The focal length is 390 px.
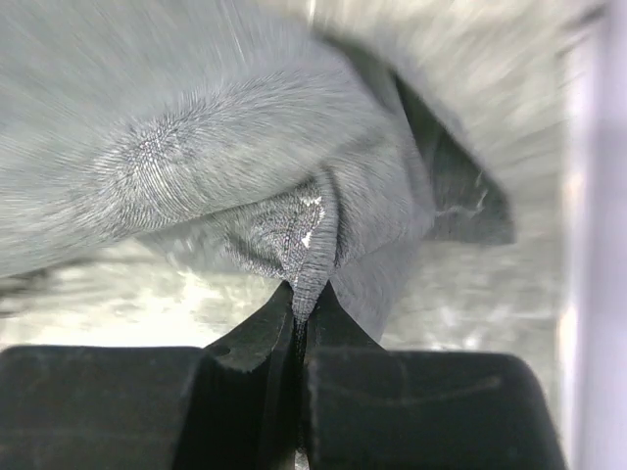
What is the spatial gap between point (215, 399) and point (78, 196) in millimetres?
236

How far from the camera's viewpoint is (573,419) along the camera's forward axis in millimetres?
291

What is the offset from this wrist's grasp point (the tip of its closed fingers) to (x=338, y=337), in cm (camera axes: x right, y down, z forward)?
(0.9, 0.4, -6.6)

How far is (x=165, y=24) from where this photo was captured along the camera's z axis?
0.770 ft

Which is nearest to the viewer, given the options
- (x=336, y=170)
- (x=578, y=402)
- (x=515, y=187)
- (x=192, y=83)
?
(x=336, y=170)

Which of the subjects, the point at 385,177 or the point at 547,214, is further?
the point at 547,214

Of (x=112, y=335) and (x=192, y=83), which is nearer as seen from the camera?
(x=192, y=83)

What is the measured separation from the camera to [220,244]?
0.788 ft

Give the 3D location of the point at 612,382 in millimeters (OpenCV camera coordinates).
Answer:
(213, 109, 278)

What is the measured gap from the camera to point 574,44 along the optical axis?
0.814 feet

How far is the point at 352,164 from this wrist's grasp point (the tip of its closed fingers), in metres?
0.080

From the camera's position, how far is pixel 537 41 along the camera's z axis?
0.246 m

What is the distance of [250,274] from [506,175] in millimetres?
184

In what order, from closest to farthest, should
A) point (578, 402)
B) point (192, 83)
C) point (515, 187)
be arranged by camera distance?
point (192, 83) < point (515, 187) < point (578, 402)

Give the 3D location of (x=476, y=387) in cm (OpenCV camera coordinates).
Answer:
(1.3, 1.3, 3.2)

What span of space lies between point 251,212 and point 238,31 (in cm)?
11.3

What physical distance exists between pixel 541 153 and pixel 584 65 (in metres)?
0.065

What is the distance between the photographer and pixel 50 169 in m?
0.230

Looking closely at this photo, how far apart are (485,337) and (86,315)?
0.911 feet

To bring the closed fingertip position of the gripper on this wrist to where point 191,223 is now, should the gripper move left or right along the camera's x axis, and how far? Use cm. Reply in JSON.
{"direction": "left", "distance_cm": 7.6}

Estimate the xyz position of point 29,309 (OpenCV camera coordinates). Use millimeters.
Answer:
(-200, 53, 262)

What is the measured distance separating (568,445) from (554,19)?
0.305m

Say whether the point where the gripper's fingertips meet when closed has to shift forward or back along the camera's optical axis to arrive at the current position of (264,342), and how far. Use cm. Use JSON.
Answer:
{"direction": "back", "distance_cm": 6.9}

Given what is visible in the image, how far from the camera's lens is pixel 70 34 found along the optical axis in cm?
23.5

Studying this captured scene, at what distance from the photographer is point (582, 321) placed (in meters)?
0.280

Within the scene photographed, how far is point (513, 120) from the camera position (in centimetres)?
25.2

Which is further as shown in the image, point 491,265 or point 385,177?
point 491,265
